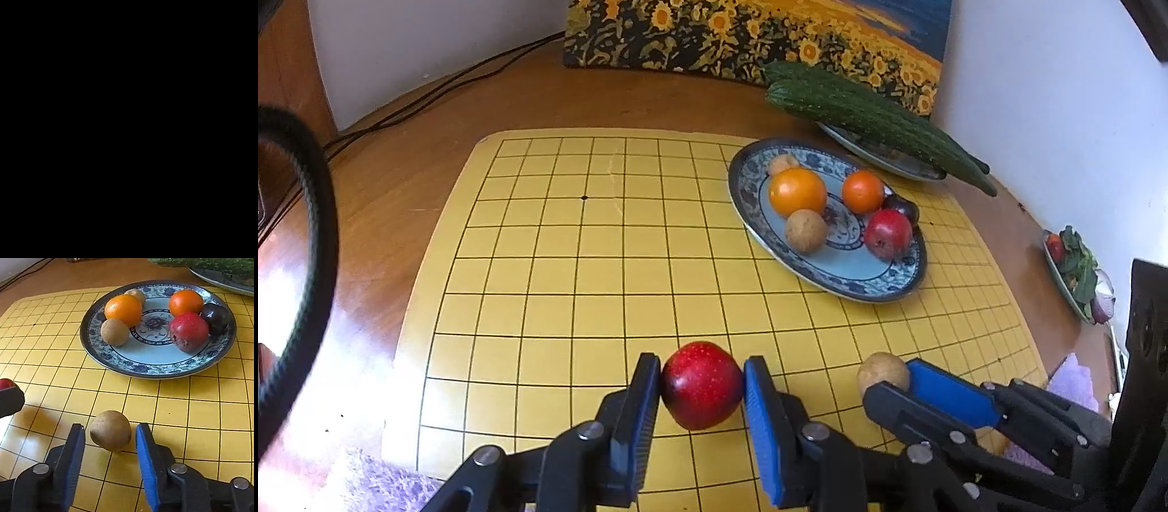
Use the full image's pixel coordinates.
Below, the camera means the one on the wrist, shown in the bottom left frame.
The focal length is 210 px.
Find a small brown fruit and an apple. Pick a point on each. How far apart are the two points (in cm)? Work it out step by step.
Small brown fruit: at (110, 430), depth: about 11.9 cm
Apple: at (1, 384), depth: about 14.6 cm
Gap in the image plane: about 8.8 cm
Depth gap = 14.6 - 11.9 = 2.7 cm
Distance = sqrt(gap in the image plane^2 + depth gap^2) = sqrt(8.8^2 + 2.7^2) = 9.2 cm
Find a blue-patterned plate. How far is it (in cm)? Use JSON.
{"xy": [145, 365], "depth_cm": 16.8}
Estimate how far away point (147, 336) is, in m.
0.191
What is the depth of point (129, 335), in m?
0.181
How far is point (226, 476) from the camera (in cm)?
10.6
